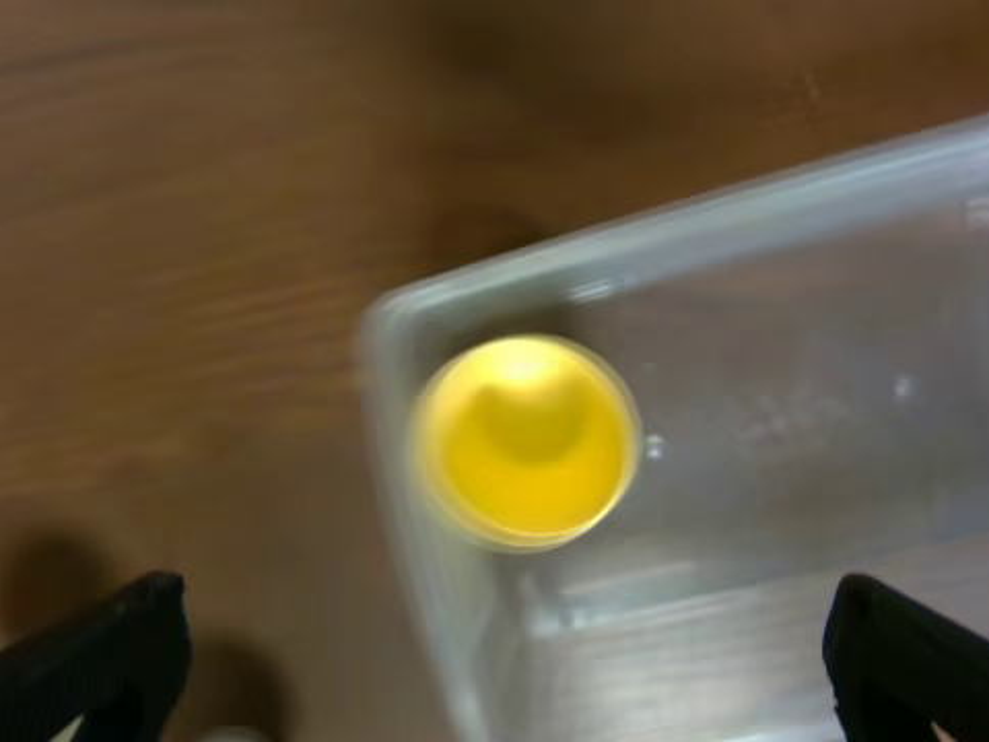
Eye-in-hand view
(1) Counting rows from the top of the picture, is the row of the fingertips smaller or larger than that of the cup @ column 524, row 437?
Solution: Larger.
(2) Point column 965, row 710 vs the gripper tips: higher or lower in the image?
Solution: Lower.
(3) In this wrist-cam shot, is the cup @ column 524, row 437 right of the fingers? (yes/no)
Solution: Yes.
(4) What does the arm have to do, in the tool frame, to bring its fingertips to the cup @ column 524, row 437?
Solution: Right by 1.1 centimeters / down by 7.0 centimeters / forward by 16.0 centimeters.
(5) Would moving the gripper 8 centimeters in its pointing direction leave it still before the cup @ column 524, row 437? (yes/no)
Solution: Yes.
